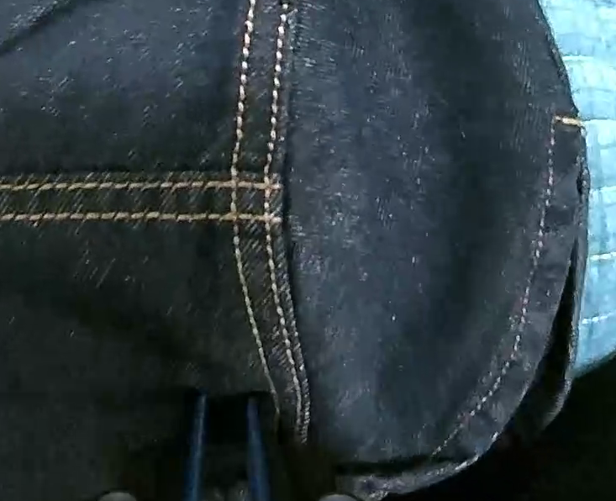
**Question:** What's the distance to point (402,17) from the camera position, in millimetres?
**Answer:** 115 millimetres

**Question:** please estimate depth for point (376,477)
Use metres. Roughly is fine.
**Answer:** 0.12 metres

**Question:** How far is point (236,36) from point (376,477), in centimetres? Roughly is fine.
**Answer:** 11 centimetres

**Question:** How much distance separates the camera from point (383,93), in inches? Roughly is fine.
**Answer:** 5 inches

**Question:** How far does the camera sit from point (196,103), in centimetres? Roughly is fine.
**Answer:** 11 centimetres

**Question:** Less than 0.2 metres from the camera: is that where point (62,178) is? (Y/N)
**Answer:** Y

